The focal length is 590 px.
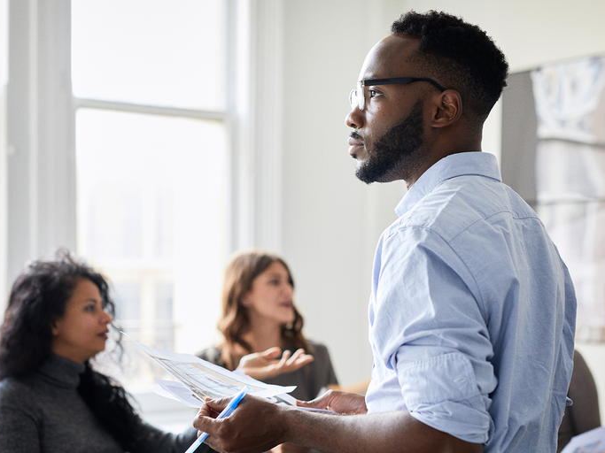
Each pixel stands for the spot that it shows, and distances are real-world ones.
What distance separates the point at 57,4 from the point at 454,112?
2224 mm

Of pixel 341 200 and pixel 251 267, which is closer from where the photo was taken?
pixel 251 267

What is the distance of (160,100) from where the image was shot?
2.89 metres

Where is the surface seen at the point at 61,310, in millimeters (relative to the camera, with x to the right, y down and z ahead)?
(-744, 258, 1852)

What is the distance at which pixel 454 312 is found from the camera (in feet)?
2.26

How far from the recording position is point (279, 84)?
2.92 m

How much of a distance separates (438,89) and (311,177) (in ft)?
7.01

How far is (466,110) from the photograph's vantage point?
902 millimetres

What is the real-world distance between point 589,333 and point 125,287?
205 cm

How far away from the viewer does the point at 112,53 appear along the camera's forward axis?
9.11ft

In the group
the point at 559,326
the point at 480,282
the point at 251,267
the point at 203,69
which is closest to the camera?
the point at 480,282

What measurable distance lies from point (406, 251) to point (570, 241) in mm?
1934

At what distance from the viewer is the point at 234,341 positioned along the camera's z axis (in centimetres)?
240

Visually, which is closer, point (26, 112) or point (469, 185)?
point (469, 185)

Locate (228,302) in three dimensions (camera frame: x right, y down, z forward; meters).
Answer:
(-0.31, 0.32, 2.48)

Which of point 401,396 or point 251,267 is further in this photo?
point 251,267

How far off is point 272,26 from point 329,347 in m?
1.62

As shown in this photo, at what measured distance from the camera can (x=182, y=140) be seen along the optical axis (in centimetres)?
295

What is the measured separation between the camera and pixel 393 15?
312cm

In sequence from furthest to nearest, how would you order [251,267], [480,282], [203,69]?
[203,69] → [251,267] → [480,282]

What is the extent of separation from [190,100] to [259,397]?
235cm

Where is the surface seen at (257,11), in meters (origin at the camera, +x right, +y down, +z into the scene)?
(-0.22, -1.04, 2.90)

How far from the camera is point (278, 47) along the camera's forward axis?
2.92 metres
